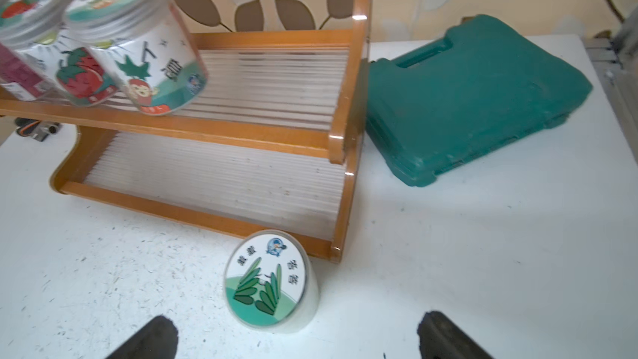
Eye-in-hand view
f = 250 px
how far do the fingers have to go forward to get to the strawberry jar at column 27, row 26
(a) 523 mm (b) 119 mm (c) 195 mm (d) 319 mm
c
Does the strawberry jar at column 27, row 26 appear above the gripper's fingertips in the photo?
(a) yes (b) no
a
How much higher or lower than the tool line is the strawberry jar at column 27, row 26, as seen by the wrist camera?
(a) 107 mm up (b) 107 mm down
a
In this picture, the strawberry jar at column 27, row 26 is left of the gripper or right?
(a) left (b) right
a
